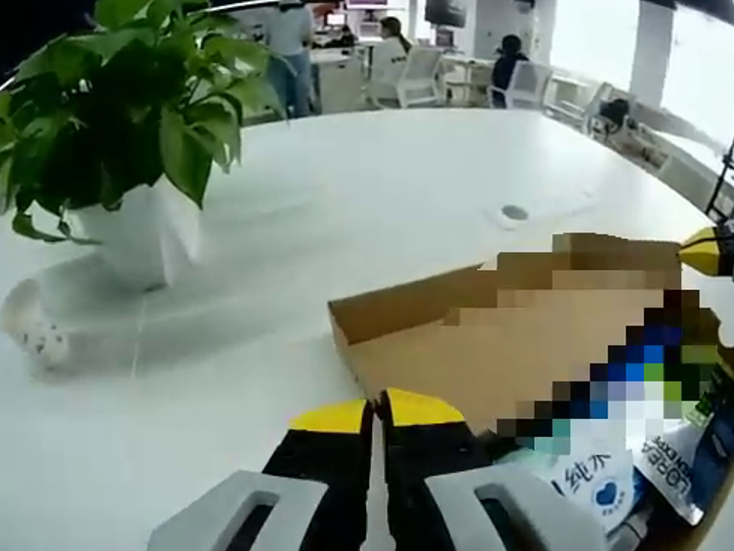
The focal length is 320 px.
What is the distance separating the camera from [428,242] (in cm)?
37.1

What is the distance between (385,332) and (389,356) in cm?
2.4

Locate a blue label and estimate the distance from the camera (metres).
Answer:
(592, 478), 0.115 metres

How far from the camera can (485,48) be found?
4238 millimetres

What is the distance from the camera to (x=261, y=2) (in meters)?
3.728

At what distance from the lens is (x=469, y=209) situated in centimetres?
42.6

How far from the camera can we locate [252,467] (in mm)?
185

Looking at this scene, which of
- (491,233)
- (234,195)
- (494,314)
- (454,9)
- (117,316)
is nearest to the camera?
(494,314)

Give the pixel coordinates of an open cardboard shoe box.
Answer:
(461, 350)

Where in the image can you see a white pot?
[146,230]

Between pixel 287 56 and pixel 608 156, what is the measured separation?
2344 mm

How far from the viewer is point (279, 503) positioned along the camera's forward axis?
5.3 cm

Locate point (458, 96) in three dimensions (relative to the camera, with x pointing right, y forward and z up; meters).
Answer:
(1.167, 3.469, 2.250)

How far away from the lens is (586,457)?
0.125m

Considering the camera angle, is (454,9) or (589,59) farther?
(589,59)

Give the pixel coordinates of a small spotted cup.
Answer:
(33, 331)

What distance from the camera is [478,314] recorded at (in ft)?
0.838

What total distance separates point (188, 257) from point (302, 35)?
2489mm

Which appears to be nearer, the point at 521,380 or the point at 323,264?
the point at 521,380

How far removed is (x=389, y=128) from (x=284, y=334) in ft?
1.943

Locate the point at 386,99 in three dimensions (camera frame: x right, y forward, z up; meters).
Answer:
(0.168, 2.465, 1.518)
